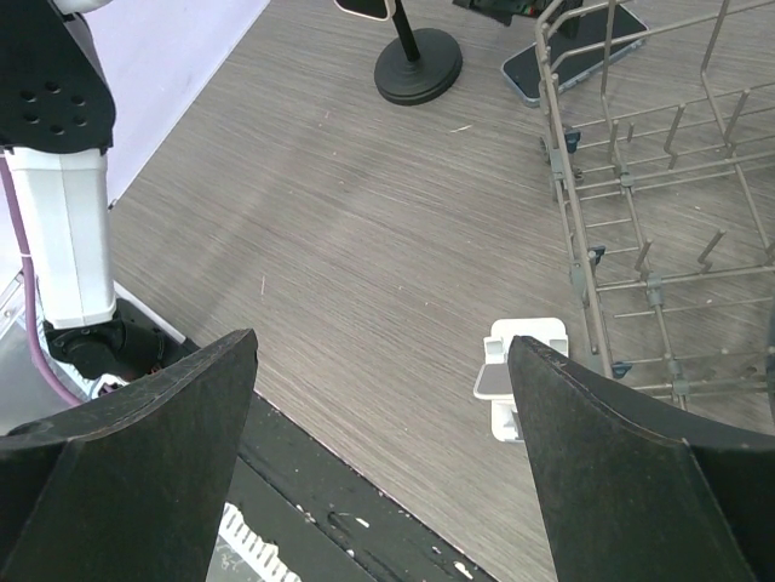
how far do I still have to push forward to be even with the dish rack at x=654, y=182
About 29 cm
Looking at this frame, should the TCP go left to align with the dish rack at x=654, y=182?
No
